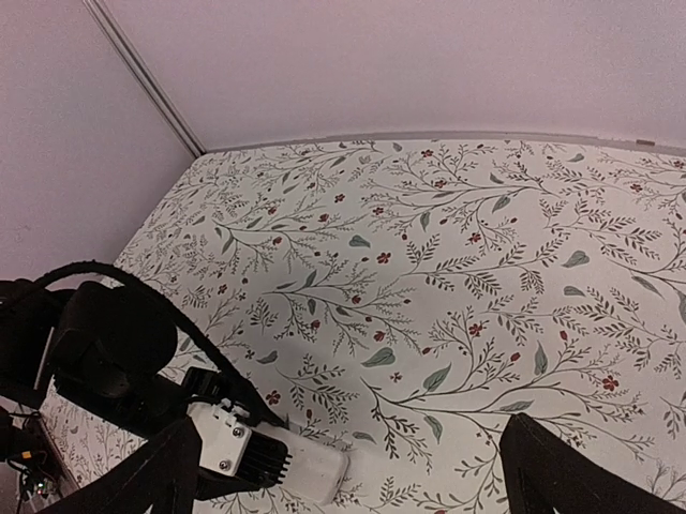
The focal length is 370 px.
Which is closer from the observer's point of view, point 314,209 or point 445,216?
point 445,216

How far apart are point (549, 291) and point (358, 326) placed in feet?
0.653

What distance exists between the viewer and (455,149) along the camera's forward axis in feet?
1.646

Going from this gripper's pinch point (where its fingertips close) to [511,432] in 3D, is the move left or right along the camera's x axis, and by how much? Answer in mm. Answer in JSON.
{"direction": "right", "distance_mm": 47}

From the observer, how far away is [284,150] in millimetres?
686

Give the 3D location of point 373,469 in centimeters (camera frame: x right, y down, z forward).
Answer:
(2.5, 18.6, 28.1)

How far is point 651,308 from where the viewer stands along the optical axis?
259 millimetres

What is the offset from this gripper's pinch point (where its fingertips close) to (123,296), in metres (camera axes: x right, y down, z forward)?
(-0.135, -0.028, 0.101)

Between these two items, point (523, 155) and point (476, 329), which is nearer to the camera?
point (476, 329)

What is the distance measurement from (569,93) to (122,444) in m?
0.775

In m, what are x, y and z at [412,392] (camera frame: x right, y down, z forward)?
(0.061, 0.125, 0.314)

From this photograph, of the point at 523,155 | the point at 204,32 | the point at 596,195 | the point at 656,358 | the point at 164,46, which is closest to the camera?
the point at 656,358

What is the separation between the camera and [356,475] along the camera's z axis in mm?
281

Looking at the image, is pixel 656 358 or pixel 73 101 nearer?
pixel 656 358

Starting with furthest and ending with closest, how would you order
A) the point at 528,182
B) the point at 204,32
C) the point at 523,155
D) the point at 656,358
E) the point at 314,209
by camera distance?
the point at 204,32, the point at 314,209, the point at 523,155, the point at 528,182, the point at 656,358

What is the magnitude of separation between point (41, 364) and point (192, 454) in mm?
188

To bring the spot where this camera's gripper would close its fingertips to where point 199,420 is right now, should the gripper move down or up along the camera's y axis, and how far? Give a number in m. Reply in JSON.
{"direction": "down", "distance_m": 0.073}

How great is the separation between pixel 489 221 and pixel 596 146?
0.207m

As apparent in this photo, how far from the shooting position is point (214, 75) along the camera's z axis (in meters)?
0.664

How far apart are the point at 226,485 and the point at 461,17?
578mm

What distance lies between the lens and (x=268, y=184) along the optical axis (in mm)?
629

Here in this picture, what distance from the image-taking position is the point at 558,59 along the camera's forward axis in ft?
1.228

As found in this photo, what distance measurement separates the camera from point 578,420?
0.238m

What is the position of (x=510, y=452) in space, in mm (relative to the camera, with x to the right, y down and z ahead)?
(48, 57, 88)

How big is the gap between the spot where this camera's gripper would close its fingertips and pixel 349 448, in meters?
0.240

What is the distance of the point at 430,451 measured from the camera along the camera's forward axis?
0.273 m

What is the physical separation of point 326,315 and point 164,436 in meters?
0.327
